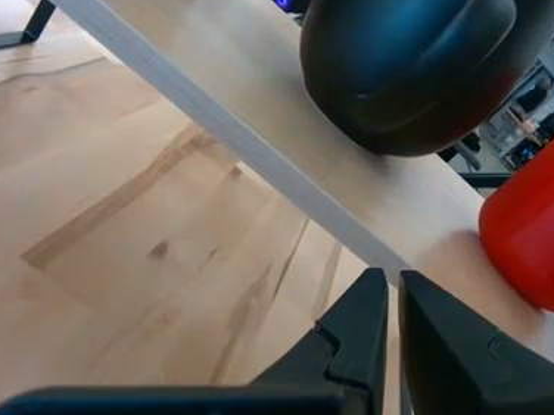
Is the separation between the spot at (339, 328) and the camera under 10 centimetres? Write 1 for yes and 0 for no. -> 1
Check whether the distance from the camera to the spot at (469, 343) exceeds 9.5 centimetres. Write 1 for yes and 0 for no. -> 0
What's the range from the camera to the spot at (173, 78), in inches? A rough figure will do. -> 7 inches.
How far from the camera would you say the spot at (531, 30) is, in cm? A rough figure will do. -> 19 centimetres.
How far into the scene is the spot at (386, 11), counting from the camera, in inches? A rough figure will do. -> 8 inches.
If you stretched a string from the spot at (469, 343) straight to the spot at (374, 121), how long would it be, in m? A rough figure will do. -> 0.17 metres.
